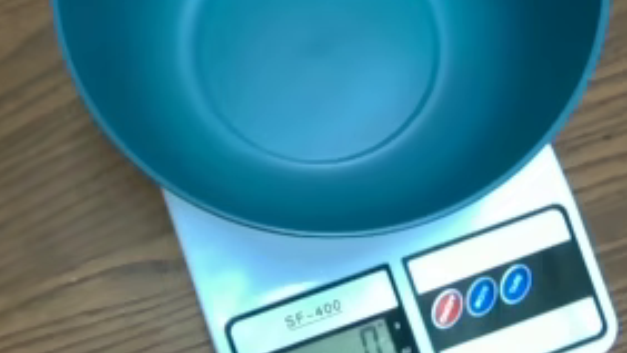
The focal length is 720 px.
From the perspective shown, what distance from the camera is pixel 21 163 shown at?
0.307 metres

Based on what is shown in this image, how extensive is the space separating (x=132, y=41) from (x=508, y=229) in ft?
0.528

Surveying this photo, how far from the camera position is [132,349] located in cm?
29.0

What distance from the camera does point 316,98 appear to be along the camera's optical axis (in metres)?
0.283

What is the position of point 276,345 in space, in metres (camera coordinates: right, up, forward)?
(-0.014, -0.065, 0.276)

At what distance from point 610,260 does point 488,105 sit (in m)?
0.098

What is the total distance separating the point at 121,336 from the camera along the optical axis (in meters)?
0.291

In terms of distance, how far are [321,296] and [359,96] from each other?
0.079 meters

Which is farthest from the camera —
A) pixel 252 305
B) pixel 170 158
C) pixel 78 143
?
pixel 78 143

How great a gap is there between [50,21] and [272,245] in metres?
0.147

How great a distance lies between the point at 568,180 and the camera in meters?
0.317

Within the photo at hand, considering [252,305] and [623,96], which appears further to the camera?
[623,96]

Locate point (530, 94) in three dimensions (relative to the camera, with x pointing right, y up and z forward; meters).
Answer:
(0.071, 0.027, 0.245)

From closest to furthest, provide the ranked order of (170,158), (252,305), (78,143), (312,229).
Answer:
1. (312,229)
2. (170,158)
3. (252,305)
4. (78,143)

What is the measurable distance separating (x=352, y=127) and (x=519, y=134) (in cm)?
7.0

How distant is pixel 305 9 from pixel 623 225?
162mm

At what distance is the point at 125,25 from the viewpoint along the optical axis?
260mm

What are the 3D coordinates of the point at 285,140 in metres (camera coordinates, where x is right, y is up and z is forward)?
(-0.011, 0.013, 0.279)

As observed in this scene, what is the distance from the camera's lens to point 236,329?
275mm

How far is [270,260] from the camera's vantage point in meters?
0.281

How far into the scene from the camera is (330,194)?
0.873 feet

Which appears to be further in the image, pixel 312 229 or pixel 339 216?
pixel 339 216

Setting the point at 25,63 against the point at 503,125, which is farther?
the point at 25,63
